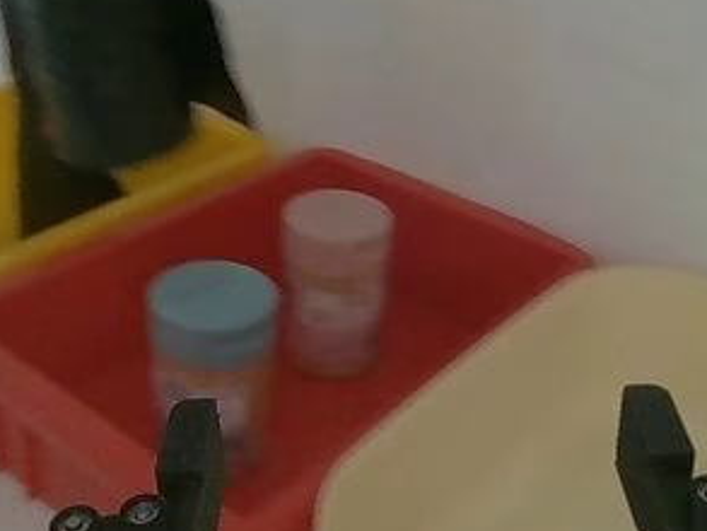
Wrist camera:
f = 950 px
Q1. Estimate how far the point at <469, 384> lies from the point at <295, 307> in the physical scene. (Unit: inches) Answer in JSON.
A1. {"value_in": 4.6}

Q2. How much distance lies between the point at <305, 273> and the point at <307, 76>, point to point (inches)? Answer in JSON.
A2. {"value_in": 5.9}

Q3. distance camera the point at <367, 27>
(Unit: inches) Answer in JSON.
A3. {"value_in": 19.8}

